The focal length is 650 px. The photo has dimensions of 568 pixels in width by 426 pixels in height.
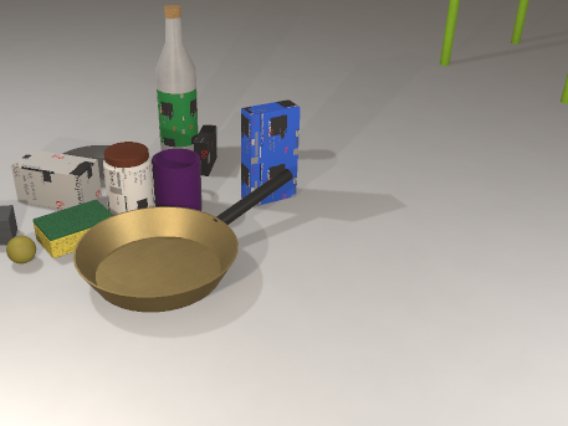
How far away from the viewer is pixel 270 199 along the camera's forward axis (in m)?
1.173

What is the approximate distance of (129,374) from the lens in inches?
31.56

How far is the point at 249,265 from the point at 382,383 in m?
0.298

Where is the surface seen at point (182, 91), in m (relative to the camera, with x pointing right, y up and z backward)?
(-0.191, 0.228, -1.219)

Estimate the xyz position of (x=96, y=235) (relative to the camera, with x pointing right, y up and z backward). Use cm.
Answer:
(-29.0, -3.5, -100.4)

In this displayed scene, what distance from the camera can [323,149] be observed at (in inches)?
54.33

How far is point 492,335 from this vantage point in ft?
2.907

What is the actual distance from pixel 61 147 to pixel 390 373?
0.867m

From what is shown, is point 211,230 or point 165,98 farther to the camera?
point 165,98

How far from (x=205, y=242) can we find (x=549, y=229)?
0.591 m

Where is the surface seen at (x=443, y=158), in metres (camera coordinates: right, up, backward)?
(0.331, 0.114, -1.362)

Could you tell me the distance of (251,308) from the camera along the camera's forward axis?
3.014 feet

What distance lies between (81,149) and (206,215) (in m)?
0.408

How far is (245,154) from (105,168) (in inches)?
9.35

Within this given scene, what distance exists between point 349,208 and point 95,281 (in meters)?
0.465

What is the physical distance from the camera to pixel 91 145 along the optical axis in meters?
1.322

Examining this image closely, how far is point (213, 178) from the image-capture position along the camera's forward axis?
125.3cm

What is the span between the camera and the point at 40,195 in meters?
1.131

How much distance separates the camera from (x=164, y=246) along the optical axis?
103.8 centimetres
